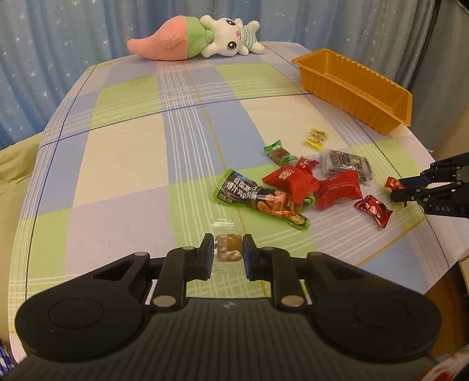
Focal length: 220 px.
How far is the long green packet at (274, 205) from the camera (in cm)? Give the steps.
True size: about 10.8 cm
Endpoints: (219, 182), (306, 219)
Size in pixels = sqrt((306 - 219)^2 + (219 - 182)^2) = 95 px
Depth = focal length * true size / size in pixels = 220 * 10.8 / 95 = 25.0 cm
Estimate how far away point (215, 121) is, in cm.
35.7
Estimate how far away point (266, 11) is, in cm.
62.7
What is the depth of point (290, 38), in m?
0.72
